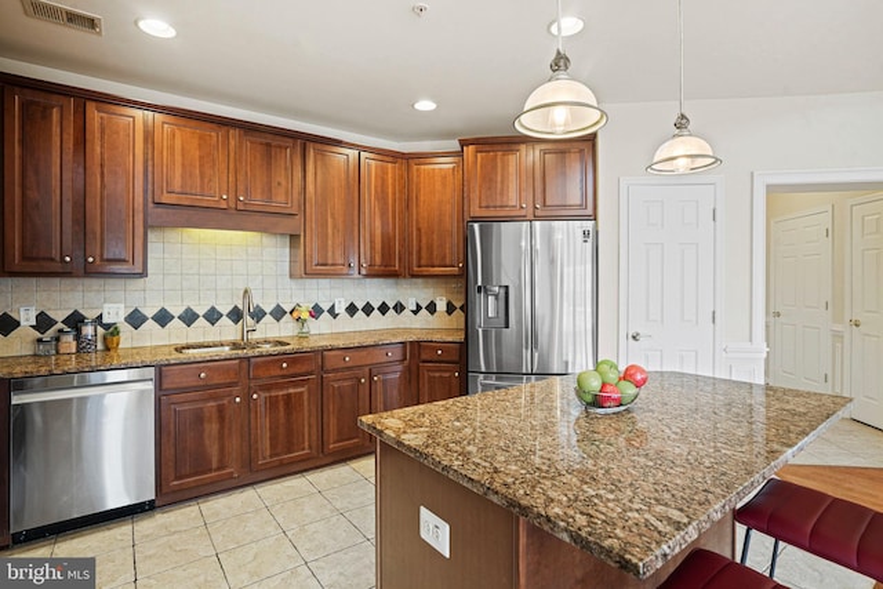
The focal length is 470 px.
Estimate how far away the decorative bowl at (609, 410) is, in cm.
158.5
